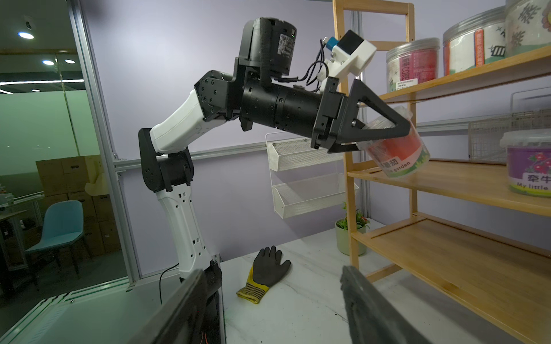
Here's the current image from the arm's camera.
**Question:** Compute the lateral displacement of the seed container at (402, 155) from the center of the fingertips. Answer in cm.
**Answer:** 15.7 cm right

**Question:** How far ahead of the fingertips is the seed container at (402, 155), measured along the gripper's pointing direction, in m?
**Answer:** 0.156 m

